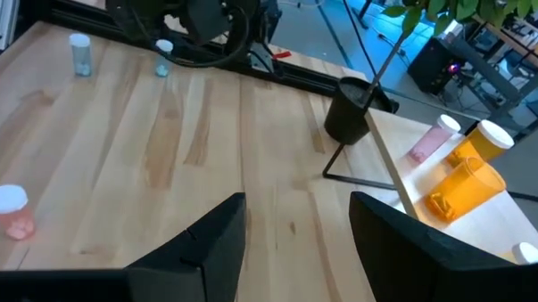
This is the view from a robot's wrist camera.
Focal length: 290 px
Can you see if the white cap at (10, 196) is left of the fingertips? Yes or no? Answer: Yes.
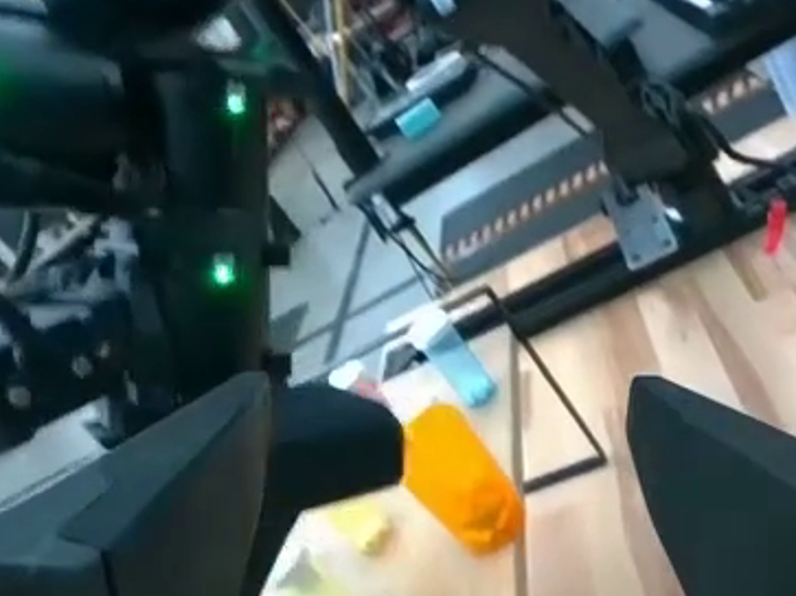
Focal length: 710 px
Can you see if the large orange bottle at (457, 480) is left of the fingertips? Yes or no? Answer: No.
